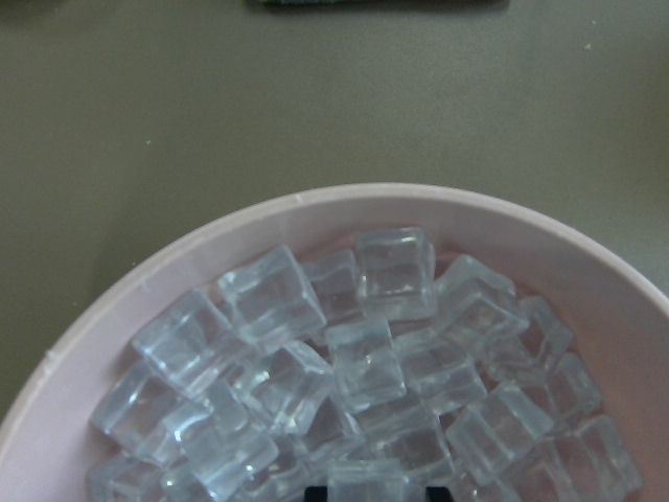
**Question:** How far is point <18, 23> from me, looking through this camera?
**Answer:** 0.215 m.

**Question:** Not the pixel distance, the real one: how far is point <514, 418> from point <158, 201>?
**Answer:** 0.167 m.

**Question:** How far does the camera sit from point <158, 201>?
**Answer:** 0.214 m.

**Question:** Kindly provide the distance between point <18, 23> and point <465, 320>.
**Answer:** 0.230 m.

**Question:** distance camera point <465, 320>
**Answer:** 0.153 m.

